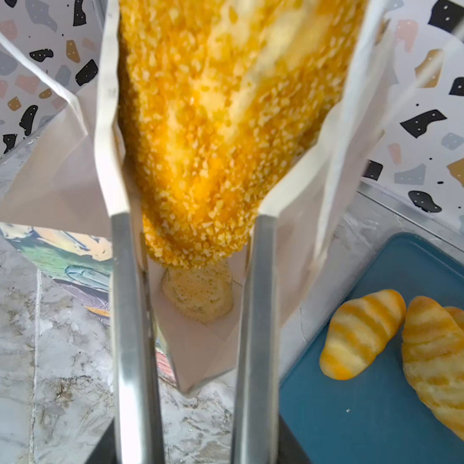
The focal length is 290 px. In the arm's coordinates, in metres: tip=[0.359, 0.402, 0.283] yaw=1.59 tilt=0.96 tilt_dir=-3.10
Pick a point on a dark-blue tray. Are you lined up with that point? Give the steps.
Dark-blue tray: at (388, 458)
Going straight down, the gripper lands at: (201, 415)
Error right in the image ~ 0.196 m
Error up in the image ~ -0.040 m
Image right, in the arm's axes = (cos(yaw), sin(yaw)) = (cos(1.59), sin(1.59)) = (-0.019, 1.000)
Image up, in the arm's axes = (-sin(yaw), cos(yaw)) = (-1.000, -0.019)
Move = error right * image right + error up * image up = 0.196 * (-0.019, 1.000) + (-0.040) * (-1.000, -0.019) = (0.036, 0.197) m
Goal = tip + move = (0.359, 0.402) + (0.036, 0.197) = (0.395, 0.599) m
Length of the move = sqrt(0.036**2 + 0.197**2) = 0.200 m
Lined up (within 0.02 m)? 0.200 >= 0.02, so no
